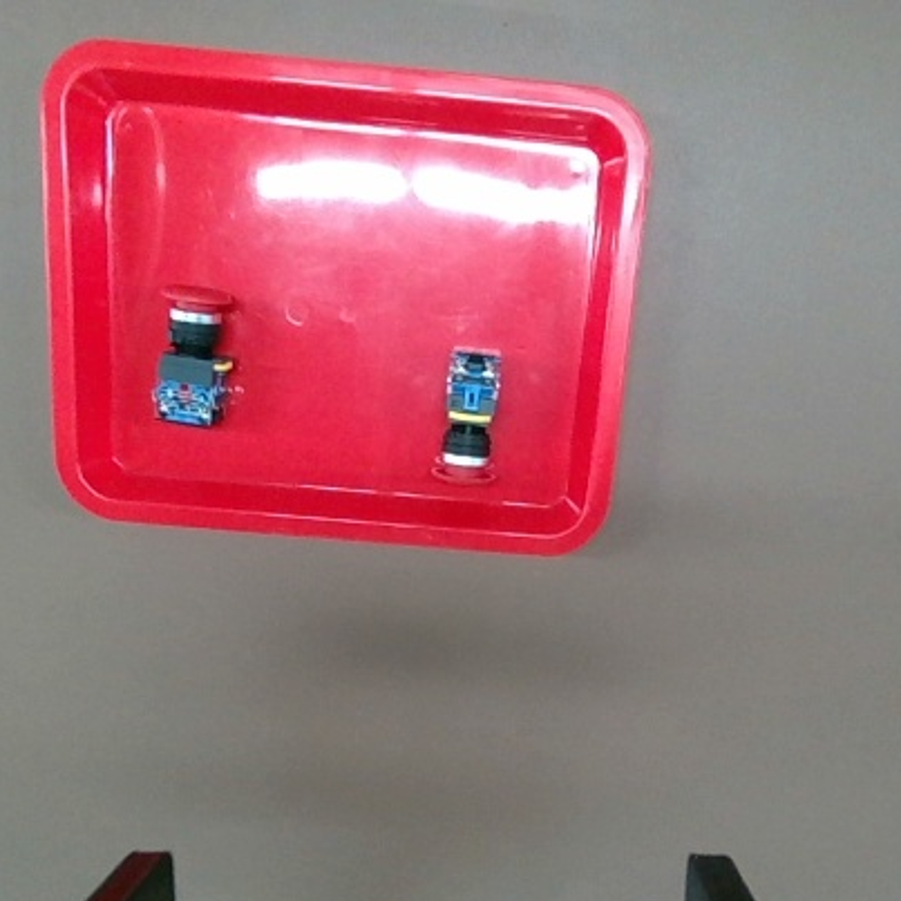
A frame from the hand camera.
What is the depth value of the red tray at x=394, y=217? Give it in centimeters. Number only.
50.6
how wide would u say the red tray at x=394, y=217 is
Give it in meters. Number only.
0.329
